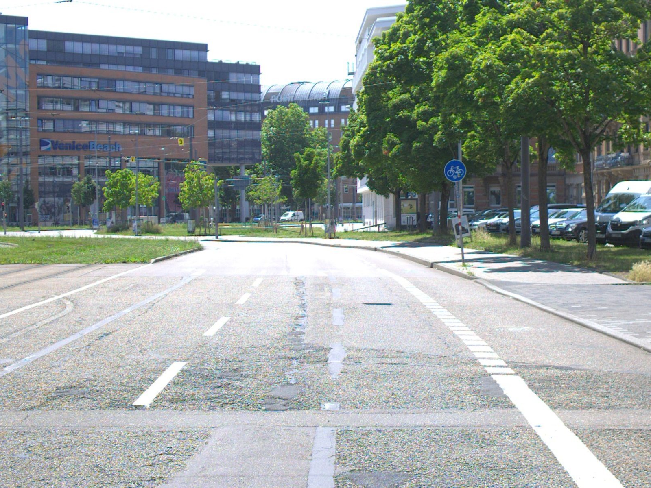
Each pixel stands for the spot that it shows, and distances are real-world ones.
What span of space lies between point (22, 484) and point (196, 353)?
6806mm

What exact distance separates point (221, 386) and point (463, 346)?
14.2ft

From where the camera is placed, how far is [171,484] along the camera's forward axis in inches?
312

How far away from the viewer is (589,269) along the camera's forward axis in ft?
106

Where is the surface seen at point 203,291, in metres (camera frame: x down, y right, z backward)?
(0.85, -2.22, -25.34)

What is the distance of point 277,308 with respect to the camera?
2131 cm

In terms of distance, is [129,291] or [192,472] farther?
[129,291]

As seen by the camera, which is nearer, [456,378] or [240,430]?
[240,430]

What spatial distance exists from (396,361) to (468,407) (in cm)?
318

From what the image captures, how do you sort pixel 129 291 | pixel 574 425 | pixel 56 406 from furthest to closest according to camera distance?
pixel 129 291 → pixel 56 406 → pixel 574 425

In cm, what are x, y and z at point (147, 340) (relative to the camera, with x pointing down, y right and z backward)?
(110, -203, -1600)

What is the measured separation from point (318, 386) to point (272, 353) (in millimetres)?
2545

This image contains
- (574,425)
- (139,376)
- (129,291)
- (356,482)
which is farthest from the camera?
(129,291)

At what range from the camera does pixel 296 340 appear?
16.2m

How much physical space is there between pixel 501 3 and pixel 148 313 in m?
27.2

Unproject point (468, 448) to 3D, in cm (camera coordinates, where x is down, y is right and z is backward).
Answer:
(133, 93, -909)

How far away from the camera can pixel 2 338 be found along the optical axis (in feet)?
53.5

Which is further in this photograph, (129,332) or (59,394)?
(129,332)

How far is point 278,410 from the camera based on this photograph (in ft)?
35.7

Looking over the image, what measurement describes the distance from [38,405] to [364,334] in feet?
21.6

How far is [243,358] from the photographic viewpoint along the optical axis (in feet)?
47.0

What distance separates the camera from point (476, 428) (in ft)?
32.8

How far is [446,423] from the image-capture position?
10.2 metres
